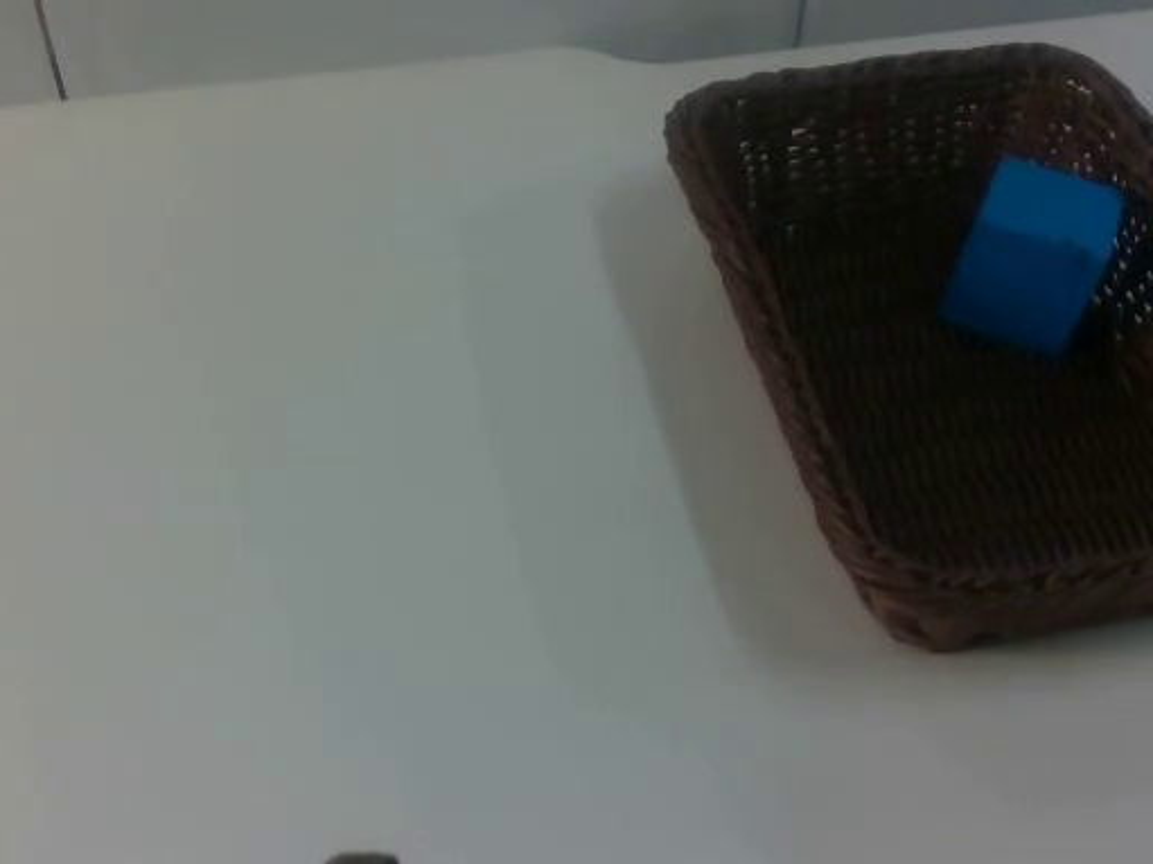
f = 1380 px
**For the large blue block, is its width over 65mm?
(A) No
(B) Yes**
A

